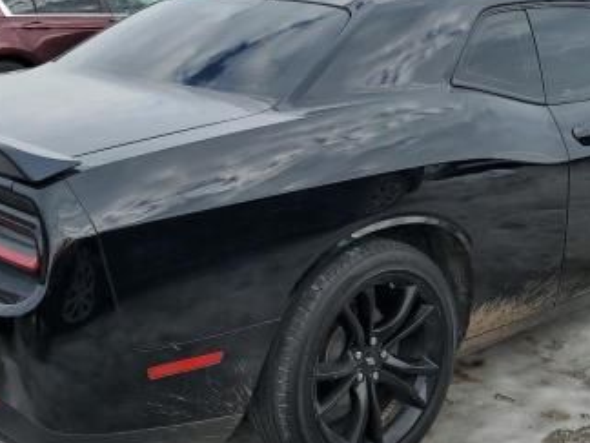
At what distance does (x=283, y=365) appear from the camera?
242cm

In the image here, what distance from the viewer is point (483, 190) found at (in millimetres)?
2834

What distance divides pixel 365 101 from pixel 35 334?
121 cm

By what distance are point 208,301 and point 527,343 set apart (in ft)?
6.28

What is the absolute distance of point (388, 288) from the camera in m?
2.68

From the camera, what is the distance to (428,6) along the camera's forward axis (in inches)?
118

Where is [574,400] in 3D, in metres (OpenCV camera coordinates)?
(1.02, 0.65, 3.22)

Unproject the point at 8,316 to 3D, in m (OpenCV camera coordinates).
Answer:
(-0.68, 0.22, 2.10)

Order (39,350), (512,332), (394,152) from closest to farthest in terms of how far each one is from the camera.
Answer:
1. (39,350)
2. (394,152)
3. (512,332)

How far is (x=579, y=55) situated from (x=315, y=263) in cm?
156

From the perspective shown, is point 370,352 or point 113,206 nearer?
point 113,206

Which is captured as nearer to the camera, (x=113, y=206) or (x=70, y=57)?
(x=113, y=206)

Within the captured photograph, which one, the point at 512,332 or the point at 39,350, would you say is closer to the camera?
the point at 39,350

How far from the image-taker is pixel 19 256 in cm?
215

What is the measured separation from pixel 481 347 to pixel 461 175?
28.7 inches

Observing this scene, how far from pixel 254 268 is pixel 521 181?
1.10m

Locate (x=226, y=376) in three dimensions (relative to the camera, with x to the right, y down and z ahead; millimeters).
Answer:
(-179, 407, 2335)

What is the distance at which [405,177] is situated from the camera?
8.57 feet

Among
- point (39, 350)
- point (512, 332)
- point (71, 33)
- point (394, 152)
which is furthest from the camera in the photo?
point (71, 33)

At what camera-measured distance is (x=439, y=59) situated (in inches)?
115

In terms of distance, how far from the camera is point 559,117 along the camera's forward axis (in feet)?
10.3

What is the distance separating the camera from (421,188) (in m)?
2.65

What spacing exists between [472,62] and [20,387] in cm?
180
